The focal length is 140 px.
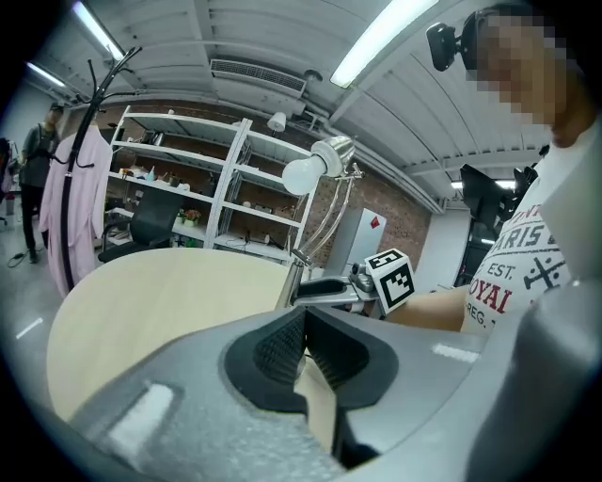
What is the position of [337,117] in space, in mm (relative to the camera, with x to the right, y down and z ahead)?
(491, -1705, 1614)

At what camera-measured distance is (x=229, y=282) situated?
0.501 metres

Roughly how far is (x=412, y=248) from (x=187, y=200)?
4825 mm

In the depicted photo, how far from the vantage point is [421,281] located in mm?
3154

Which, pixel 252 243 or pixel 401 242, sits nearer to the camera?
pixel 252 243

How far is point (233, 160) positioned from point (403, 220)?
3.462 meters

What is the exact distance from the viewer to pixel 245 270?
25.70 inches

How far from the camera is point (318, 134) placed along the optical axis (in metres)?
1.878

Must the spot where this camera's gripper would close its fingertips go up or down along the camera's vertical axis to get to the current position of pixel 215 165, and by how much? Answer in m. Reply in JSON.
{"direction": "up", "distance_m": 0.897}

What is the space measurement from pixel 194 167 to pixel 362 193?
2823mm

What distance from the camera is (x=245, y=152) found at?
5.711ft

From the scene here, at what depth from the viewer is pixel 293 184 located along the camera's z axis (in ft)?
0.589

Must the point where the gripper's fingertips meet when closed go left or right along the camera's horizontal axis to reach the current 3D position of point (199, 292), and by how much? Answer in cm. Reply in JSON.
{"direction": "left", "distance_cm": 33.5}

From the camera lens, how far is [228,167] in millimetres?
1271

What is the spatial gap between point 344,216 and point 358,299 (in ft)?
7.273

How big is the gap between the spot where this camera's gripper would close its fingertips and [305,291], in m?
0.132

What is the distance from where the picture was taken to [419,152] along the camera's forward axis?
181.0 cm

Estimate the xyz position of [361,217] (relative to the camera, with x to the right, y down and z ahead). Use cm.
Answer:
(82.1, -28.0, 187.0)

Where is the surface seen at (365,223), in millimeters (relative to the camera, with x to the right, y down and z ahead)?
(891, -206, 1903)

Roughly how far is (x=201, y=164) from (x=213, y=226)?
0.933 m

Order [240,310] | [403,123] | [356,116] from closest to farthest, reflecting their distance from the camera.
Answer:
[240,310], [403,123], [356,116]

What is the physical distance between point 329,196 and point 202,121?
206.4 centimetres

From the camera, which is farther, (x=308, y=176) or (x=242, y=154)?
(x=242, y=154)

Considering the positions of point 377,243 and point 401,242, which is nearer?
point 377,243

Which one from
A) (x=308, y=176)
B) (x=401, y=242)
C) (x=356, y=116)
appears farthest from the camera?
(x=401, y=242)

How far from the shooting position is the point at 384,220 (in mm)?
1977

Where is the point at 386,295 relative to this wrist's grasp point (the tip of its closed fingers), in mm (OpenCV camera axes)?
(114, 30, 72)
